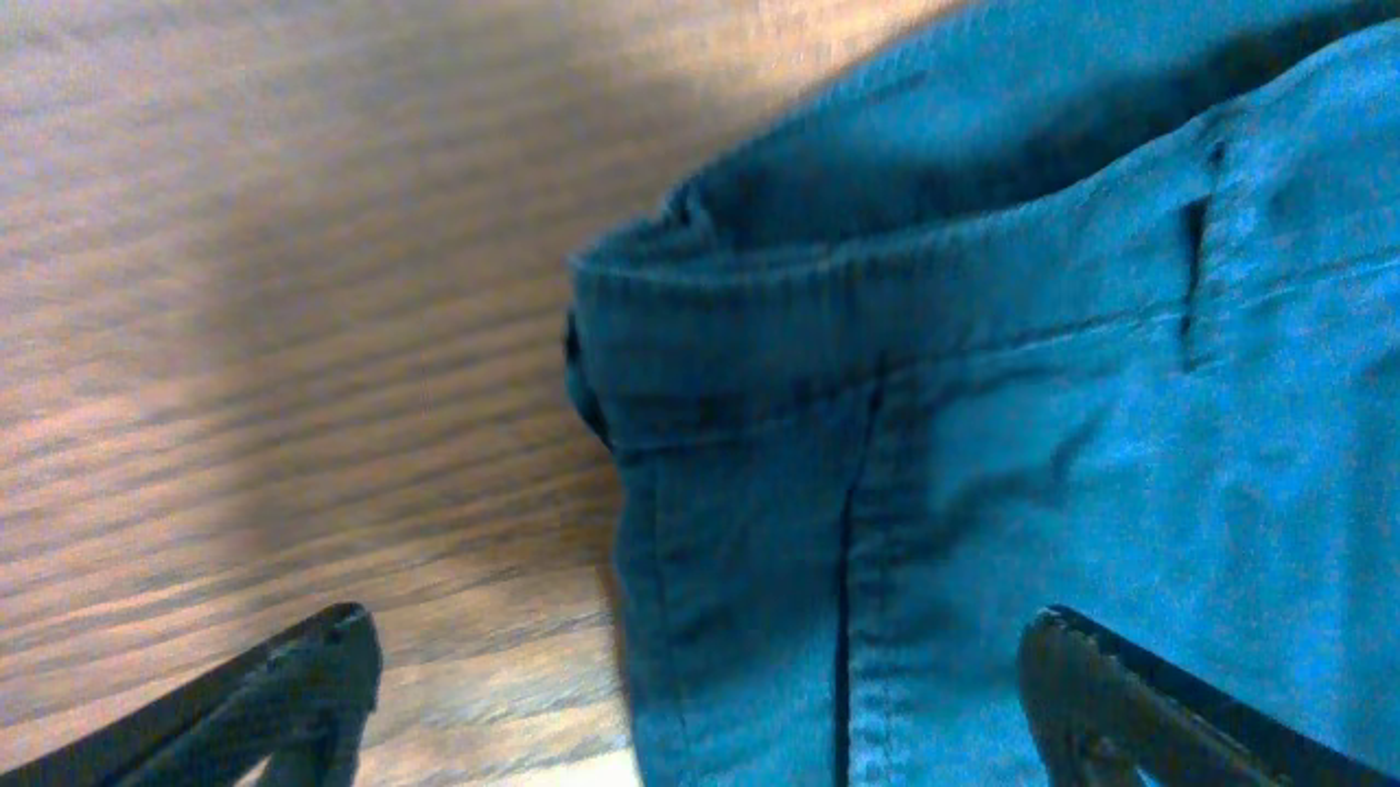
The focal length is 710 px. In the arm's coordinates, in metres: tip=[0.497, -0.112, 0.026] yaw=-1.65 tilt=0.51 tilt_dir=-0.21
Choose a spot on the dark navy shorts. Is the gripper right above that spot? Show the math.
Dark navy shorts: pixel (985, 339)
Where the gripper would land: (686, 595)
Offset right in the image ≈ 0.054 m
Offset up in the image ≈ 0.046 m
Image right, in the arm's axes = (cos(yaw), sin(yaw)) = (cos(-1.65), sin(-1.65)) = (-0.079, -0.997)
Image up, in the arm's axes = (-sin(yaw), cos(yaw)) = (0.997, -0.079)
Move = offset right × image right + offset up × image up = 0.054 × (-0.079, -0.997) + 0.046 × (0.997, -0.079) = (0.042, -0.057) m
Goal = tip + move = (0.497, -0.112) + (0.042, -0.057) = (0.539, -0.169) m
Length of the move = √(0.042² + (-0.057)²) = 0.071 m
Lined up (within 0.02 m)? 0.071 ≥ 0.02, so no
